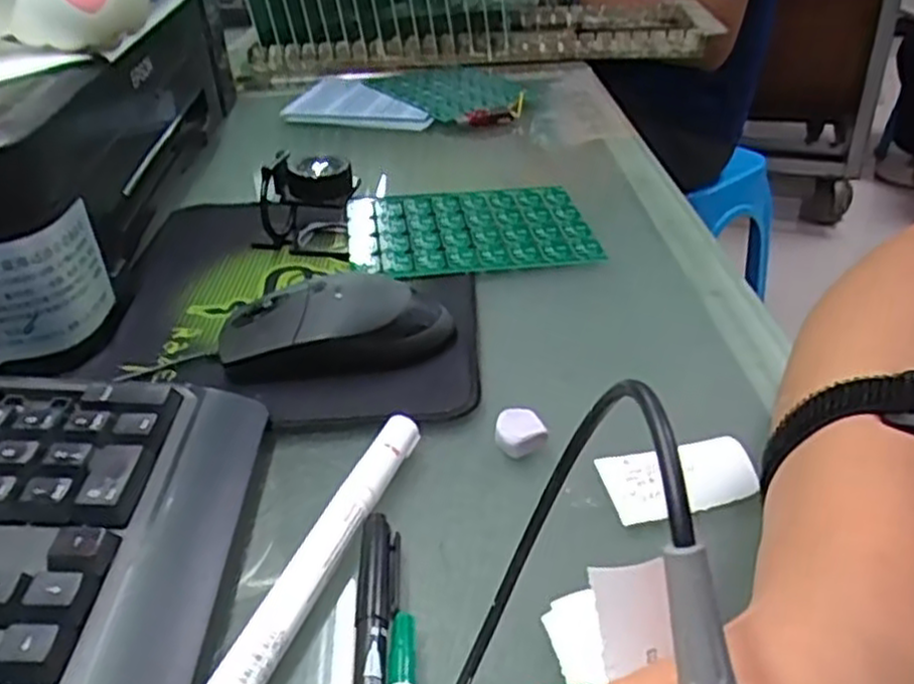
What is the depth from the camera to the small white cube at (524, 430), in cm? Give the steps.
Opposite edges: (494, 433), (548, 433)
Real span across the view ≈ 2.3 cm
Span in pixels = 548 − 494 = 54 px
Focal length ≈ 780 px
Depth = focal length × real span / span in pixels = 780 × 2.3 / 54 = 33.2 cm
